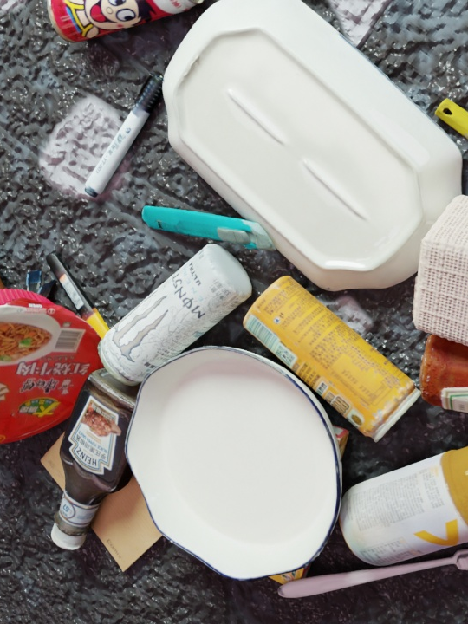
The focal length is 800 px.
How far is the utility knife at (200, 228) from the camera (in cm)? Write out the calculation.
Edges: (141, 212), (271, 239)
Physical size across the line of sight ≈ 11.5 cm
Size in pixels = √((271 - 141)² + (239 - 212)²) = 133 px
Distance = focal length × physical size / size in pixels = 800 × 11.5 / 133 = 69.2 cm
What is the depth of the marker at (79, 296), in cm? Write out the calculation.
Edges: (46, 256), (105, 334)
Physical size across the line of sight ≈ 9.8 cm
Size in pixels = √((105 - 46)² + (334 - 256)²) = 98 px
Distance = focal length × physical size / size in pixels = 800 × 9.8 / 98 = 80.0 cm
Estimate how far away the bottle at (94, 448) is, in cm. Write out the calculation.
Edges: (101, 368), (82, 545)
Physical size across the line of sight ≈ 17.8 cm
Size in pixels = √((101 - 82)² + (545 - 368)²) = 178 px
Distance = focal length × physical size / size in pixels = 800 × 17.8 / 178 = 80.0 cm
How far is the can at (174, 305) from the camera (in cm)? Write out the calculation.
Edges: (108, 372), (238, 260)
Physical size across the line of sight ≈ 15.3 cm
Size in pixels = √((238 - 108)² + (372 - 260)²) = 172 px
Distance = focal length × physical size / size in pixels = 800 × 15.3 / 172 = 71.2 cm
